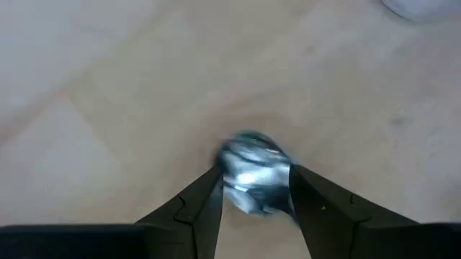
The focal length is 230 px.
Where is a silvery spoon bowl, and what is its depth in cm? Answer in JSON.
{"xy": [253, 173], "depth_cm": 11.5}
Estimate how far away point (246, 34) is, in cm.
12.2
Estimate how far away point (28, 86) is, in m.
0.126
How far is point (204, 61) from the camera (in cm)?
12.3
